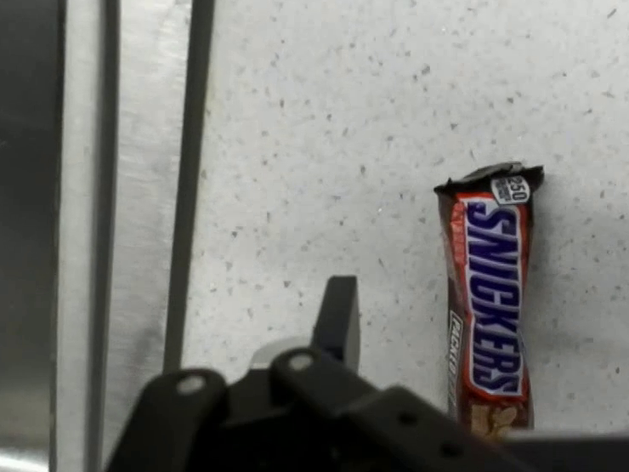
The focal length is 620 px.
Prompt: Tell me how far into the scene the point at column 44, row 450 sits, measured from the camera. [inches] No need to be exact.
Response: 17 in.

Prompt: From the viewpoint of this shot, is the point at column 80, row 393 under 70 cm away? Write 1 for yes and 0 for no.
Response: 1

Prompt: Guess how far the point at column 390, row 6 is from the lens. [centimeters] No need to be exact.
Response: 20 cm.

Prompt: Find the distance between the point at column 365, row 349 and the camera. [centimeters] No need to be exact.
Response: 25 cm.

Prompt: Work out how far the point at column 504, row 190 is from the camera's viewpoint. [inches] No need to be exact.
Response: 8 in.

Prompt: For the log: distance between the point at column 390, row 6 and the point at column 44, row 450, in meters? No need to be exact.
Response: 0.36 m.

